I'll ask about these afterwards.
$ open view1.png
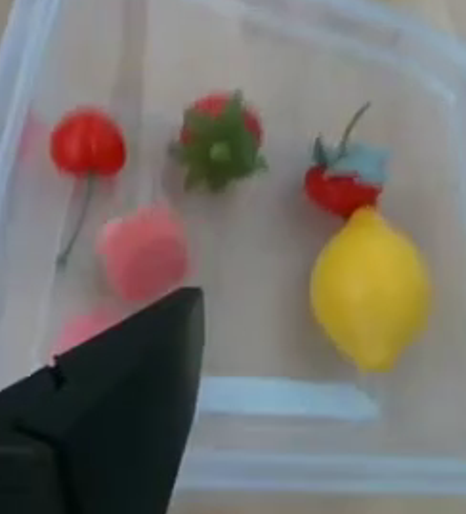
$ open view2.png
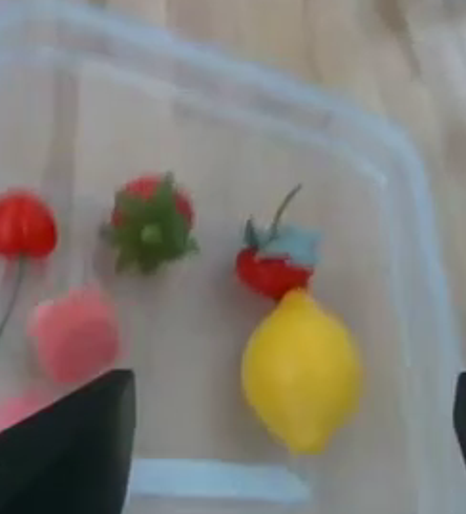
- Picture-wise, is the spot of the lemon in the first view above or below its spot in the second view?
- above
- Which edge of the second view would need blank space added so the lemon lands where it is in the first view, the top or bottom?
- bottom
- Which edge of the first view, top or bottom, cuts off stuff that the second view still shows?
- top
